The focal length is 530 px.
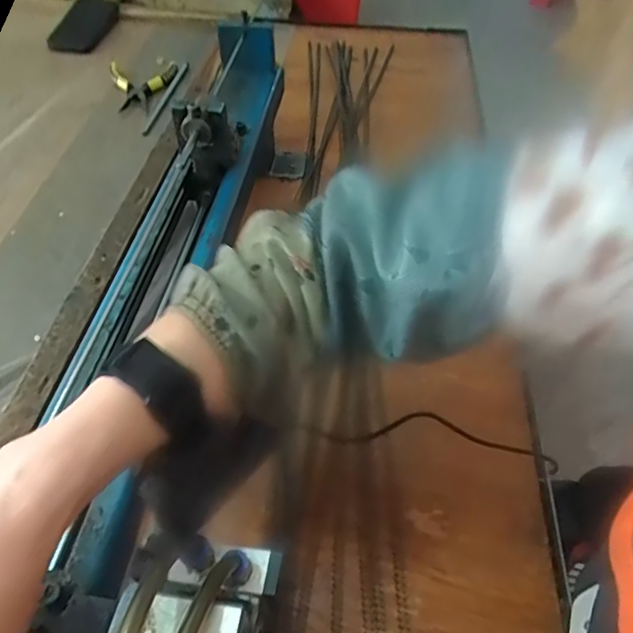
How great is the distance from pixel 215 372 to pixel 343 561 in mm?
213

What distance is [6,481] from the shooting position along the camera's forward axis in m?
0.209

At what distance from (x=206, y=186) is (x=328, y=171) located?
0.941ft

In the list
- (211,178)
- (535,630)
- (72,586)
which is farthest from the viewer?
(211,178)

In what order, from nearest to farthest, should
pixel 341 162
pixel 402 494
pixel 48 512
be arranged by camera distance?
pixel 48 512
pixel 402 494
pixel 341 162

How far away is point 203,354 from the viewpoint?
0.837 ft

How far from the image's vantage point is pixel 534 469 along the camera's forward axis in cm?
43.6

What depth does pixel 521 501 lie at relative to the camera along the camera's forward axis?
0.424m

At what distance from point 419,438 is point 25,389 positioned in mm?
345

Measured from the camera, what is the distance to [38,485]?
0.691ft

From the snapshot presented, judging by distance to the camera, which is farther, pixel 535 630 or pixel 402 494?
pixel 402 494

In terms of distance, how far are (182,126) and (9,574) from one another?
0.429 metres

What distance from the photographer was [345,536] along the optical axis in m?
0.400

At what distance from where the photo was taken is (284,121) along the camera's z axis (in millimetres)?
850

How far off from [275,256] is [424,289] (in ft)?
0.253

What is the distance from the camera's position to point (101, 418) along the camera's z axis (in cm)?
22.6

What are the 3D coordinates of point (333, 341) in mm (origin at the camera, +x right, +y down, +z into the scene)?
(9, 13, 283)

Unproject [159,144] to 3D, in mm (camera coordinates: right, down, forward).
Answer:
(-214, -235, 725)

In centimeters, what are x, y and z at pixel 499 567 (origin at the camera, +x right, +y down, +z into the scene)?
(13.5, 18.6, 39.2)

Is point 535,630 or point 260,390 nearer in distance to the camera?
point 260,390

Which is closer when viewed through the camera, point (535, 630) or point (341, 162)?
point (535, 630)

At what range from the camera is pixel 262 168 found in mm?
700

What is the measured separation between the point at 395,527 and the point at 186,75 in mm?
792
